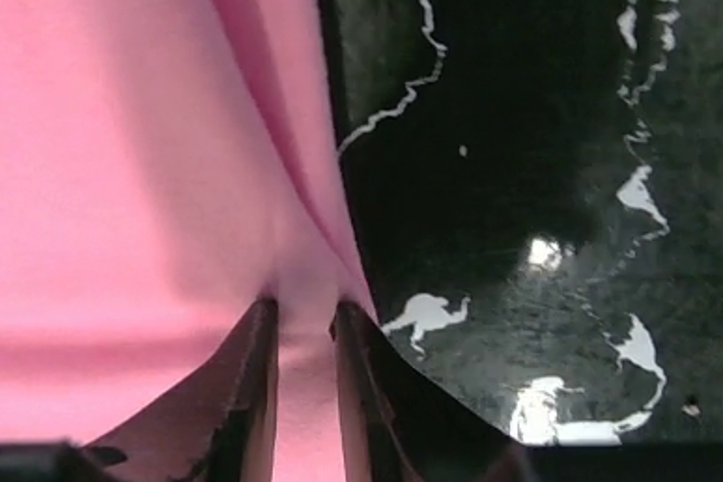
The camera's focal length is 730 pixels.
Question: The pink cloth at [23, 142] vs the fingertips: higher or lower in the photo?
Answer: higher

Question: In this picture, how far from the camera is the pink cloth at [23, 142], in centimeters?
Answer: 14.3 cm

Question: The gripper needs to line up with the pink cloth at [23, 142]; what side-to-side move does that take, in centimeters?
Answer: 5.5 cm left

